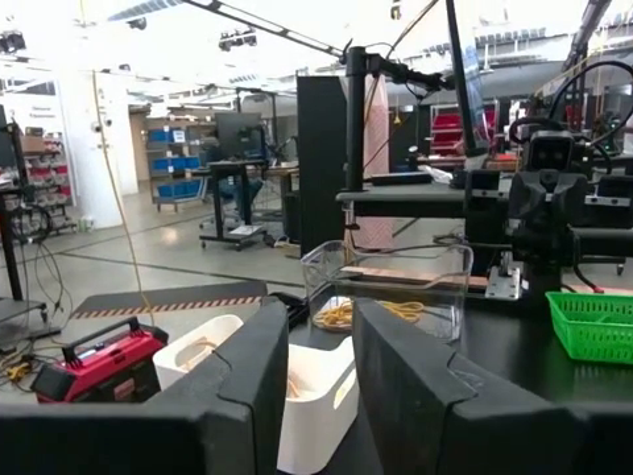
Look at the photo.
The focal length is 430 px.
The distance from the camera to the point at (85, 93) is 5184 millimetres.
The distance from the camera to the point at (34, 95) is 5002 millimetres.
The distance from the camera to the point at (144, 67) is 5438 millimetres.
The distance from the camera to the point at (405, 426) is 71 millimetres.
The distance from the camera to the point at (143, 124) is 5860 millimetres.
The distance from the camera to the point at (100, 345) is 1667 millimetres.
